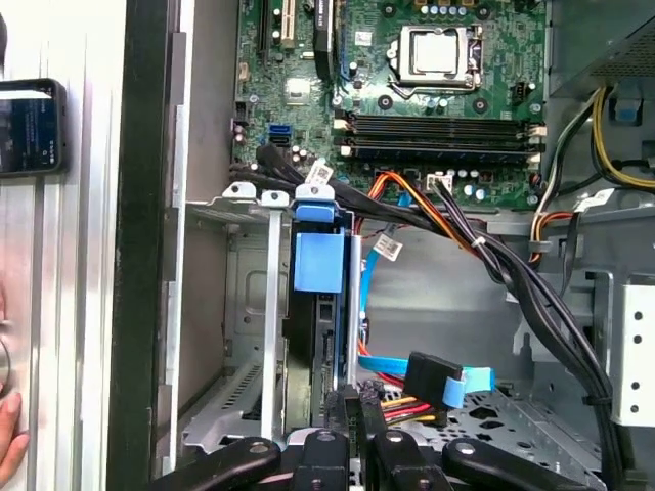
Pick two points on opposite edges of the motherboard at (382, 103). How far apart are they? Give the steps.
Actual size ≈ 24.5 cm
Endpoints: (236, 102), (543, 105)
Apparent size = √((543 - 236)² + (105 - 102)²) = 307 px
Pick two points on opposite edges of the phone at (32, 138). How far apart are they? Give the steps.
Actual size ≈ 7.9 cm
Endpoints: (31, 80), (33, 174)
Apparent size = √((33 - 31)² + (174 - 80)²) = 94 px
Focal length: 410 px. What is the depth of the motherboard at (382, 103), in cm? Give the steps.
Distance = focal length · actual size / apparent size = 410 · 24.5 / 307 = 32.7 cm
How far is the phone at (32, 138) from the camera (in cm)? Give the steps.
Distance = focal length · actual size / apparent size = 410 · 7.9 / 94 = 34.5 cm
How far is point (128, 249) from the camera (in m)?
0.168
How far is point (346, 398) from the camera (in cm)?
15.5
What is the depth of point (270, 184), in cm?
27.6
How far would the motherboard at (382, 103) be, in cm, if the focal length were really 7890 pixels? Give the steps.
Distance = focal length · actual size / apparent size = 7890 · 24.5 / 307 = 629.7 cm
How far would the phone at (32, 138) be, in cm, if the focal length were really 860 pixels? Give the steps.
Distance = focal length · actual size / apparent size = 860 · 7.9 / 94 = 72.3 cm
